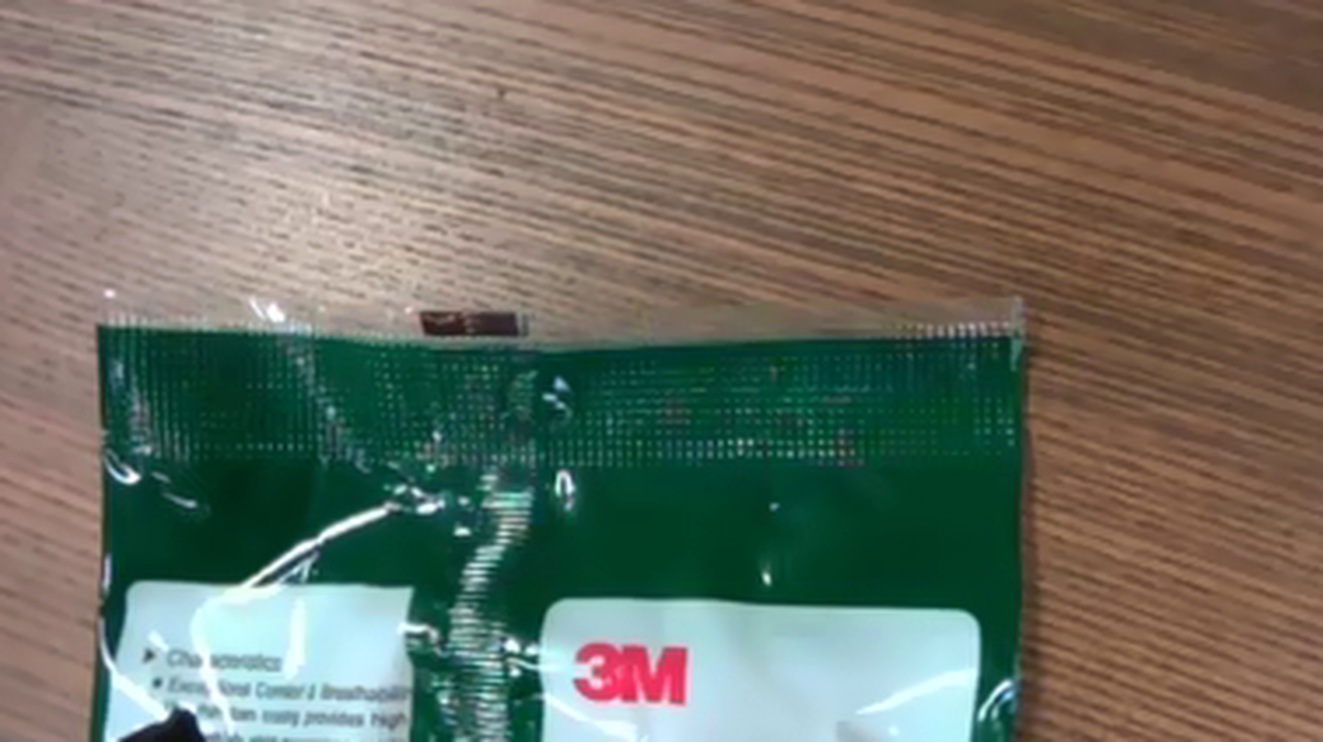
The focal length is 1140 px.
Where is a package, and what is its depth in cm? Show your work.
Position in the image: (565, 586)
Edge pixels: (103, 652), (1016, 652)
Size in the image = 1016 − 103 = 913 px
Actual size ≈ 13.7 cm
Distance = focal length × actual size ÷ size in the image = 1140 × 13.7 ÷ 913 = 17.1 cm
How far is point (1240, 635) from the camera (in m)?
0.157
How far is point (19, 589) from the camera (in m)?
0.185
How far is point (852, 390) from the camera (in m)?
0.163
